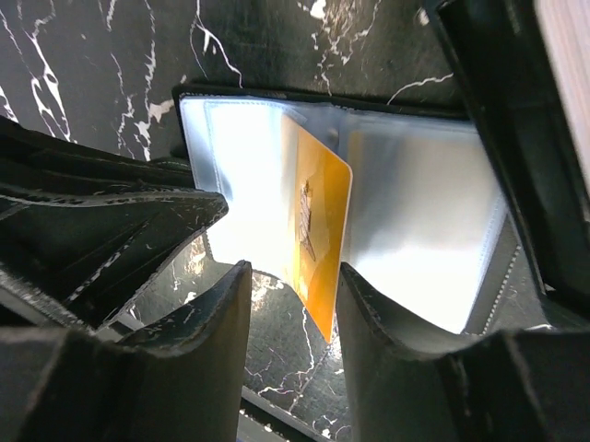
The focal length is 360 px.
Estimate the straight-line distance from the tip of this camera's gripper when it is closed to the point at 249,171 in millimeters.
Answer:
51

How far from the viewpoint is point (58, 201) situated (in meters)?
0.11

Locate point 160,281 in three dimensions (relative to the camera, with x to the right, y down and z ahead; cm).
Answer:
(-10.3, 4.2, 26.9)

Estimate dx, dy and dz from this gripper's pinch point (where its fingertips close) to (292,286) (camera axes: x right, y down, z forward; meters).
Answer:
(-0.001, 0.013, 0.042)

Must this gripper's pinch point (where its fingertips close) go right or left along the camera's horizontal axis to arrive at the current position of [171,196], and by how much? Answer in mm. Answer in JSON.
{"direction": "left", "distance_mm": 51}

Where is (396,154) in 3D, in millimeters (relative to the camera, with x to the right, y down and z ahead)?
(39, -28, 142)

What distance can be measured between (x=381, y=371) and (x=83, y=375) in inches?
1.97

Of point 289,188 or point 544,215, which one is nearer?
point 544,215

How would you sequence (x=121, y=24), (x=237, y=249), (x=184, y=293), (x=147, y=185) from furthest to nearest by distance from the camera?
(x=184, y=293) → (x=237, y=249) → (x=121, y=24) → (x=147, y=185)

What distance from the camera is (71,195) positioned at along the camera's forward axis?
117mm

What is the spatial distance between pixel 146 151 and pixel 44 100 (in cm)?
7.8

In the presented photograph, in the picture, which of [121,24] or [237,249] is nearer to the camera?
[121,24]

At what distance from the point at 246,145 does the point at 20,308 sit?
10.1 cm

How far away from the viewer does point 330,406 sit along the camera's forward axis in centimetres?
26.2

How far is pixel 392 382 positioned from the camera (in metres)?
0.06

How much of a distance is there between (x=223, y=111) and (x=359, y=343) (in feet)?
0.37

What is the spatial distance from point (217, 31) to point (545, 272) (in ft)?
0.49

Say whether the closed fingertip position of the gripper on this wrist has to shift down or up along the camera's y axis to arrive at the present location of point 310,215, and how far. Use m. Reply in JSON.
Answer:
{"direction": "up", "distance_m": 0.023}

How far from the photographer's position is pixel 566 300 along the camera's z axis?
0.10 meters

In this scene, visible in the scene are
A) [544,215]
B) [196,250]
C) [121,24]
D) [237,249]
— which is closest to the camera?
[544,215]

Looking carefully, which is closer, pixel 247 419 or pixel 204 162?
pixel 204 162

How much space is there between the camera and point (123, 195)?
5.21 inches

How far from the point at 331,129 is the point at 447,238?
0.220ft

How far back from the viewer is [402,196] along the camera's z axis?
150mm

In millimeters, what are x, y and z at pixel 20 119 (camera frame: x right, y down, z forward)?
(-184, -70, 237)

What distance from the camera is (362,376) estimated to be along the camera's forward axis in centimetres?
8.6

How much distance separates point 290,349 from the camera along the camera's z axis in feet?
0.80
